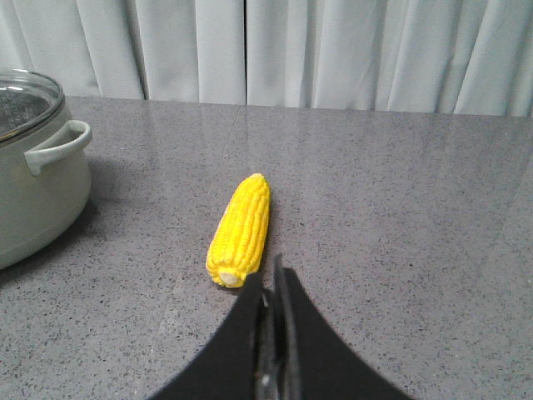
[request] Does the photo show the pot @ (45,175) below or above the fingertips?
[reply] above
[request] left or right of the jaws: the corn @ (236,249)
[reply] left
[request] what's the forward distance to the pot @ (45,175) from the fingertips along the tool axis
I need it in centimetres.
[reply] 27.1 centimetres
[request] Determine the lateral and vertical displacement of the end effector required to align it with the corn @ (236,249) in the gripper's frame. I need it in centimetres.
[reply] 3.1 centimetres left and 11.4 centimetres down
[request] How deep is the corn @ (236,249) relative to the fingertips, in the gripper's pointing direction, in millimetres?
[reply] 239 millimetres
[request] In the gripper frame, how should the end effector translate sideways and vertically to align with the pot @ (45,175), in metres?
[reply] 0.212 metres left and 0.053 metres down
